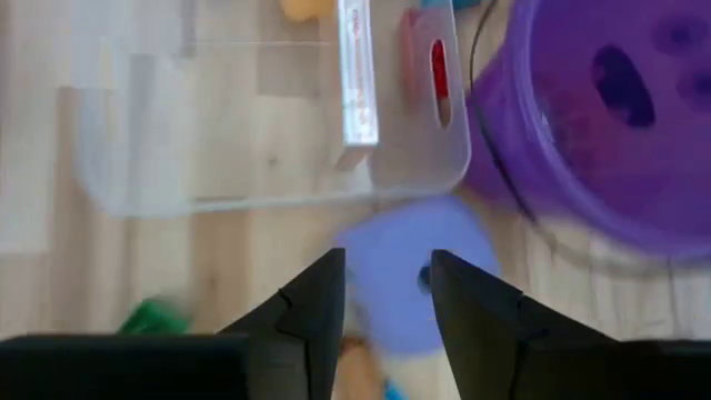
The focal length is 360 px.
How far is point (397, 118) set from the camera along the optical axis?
28.2 centimetres

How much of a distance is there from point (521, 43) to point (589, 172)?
163 millimetres

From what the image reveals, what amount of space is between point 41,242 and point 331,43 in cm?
24.1

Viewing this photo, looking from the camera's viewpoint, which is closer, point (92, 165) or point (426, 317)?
point (426, 317)

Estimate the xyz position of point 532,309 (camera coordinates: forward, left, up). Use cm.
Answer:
(6.8, -3.3, -2.0)

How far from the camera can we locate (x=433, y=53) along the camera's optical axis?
23.3 cm

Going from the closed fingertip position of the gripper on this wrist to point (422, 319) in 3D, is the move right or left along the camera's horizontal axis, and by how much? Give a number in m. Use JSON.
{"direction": "right", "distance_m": 0.024}

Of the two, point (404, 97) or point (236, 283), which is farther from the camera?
point (404, 97)

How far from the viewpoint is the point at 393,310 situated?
18.6cm

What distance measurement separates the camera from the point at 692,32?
210 millimetres

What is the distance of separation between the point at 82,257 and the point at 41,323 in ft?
0.15

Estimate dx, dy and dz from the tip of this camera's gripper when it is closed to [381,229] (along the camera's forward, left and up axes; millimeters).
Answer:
(83, -3, 4)

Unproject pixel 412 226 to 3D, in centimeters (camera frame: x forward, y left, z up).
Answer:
(19.3, -3.0, -1.3)

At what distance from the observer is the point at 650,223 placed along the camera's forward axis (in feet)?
0.63

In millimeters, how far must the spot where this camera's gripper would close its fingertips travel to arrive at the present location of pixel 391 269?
81

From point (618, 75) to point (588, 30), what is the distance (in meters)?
0.04

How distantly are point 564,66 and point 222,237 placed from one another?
276mm

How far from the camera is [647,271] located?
30.9cm

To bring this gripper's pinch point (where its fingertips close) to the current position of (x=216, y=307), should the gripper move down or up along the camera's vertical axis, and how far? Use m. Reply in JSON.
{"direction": "down", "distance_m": 0.054}

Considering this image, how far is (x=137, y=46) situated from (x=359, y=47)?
0.17m

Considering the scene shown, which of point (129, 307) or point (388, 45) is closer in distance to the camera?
point (129, 307)

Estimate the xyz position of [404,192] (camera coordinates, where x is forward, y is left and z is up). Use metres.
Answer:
(0.277, -0.037, 0.007)

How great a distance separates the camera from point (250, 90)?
0.27 meters

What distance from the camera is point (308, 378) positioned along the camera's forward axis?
0.199 ft

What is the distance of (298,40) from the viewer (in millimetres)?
274
